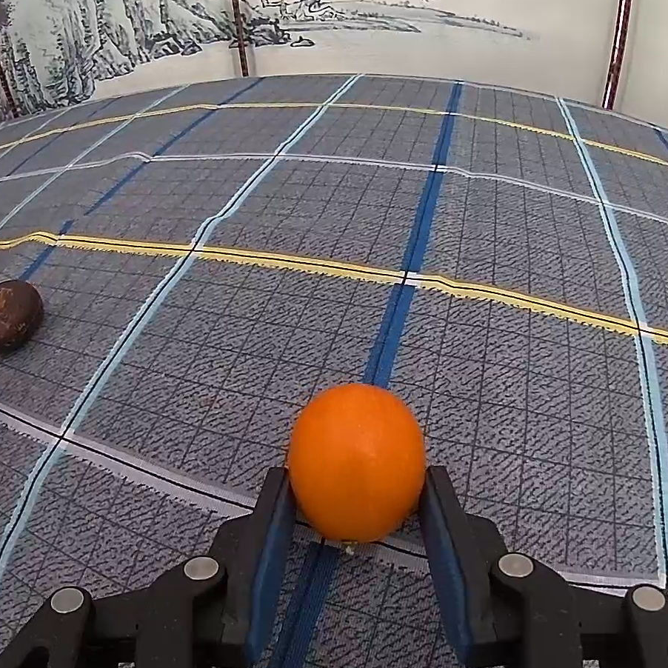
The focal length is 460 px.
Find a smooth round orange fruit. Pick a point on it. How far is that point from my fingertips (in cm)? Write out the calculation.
Where the fingertips would meet: pixel (358, 490), depth ≈ 12.9 cm
Smooth round orange fruit: pixel (355, 460), depth ≈ 10.0 cm
Ahead = object depth - fingertip depth = 10.0 - 12.9 = -2.9 cm
Right of the fingertips ≈ -0.1 cm
Down from the fingertips ≈ -1.5 cm
Distance = sqrt(ahead^2 + right^2 + down^2) = sqrt((-2.9)^2 + (-0.1)^2 + (-1.5)^2) = 3.3 cm
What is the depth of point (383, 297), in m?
0.181
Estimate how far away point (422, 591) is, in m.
0.109
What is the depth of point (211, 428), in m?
0.144
